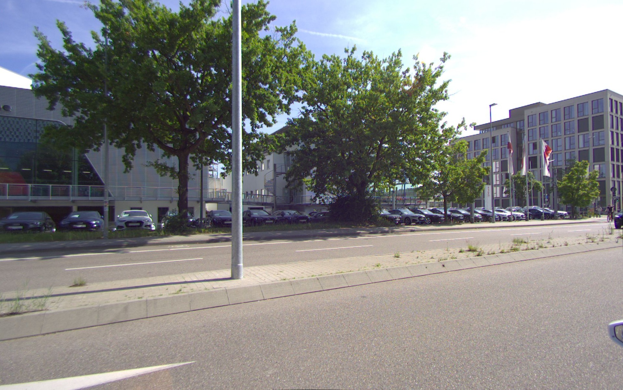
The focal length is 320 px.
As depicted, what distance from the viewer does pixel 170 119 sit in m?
17.5

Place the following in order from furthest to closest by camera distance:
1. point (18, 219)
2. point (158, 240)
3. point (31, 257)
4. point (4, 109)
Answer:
point (4, 109), point (18, 219), point (158, 240), point (31, 257)

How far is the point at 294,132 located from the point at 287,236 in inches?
301

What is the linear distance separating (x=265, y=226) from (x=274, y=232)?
8.33 feet

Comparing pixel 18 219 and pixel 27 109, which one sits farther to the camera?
pixel 27 109

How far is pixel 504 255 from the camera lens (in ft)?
25.4

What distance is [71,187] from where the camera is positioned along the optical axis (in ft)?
97.5

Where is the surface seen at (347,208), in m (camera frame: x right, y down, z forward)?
(2.43, 0.77, 23.14)

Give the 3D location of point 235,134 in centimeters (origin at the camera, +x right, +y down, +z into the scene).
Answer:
(-127, -98, 521)

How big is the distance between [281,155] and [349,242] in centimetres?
3448

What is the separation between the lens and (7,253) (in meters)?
10.0

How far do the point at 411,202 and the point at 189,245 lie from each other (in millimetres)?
44115

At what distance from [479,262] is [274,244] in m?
6.93

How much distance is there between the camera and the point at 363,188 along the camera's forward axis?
83.0 feet

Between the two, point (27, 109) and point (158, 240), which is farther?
point (27, 109)

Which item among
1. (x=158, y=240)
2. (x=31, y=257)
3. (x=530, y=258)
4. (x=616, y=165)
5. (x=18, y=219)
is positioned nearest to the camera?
(x=530, y=258)

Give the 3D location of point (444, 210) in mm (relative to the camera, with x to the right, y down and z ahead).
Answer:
(11499, 1101, 28064)

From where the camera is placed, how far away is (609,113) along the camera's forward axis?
2836 inches

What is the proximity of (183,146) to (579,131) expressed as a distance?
90.5 meters

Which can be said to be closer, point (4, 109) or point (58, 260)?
point (58, 260)

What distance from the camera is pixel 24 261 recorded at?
27.0 feet

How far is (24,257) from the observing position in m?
9.16

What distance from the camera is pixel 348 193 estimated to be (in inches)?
960
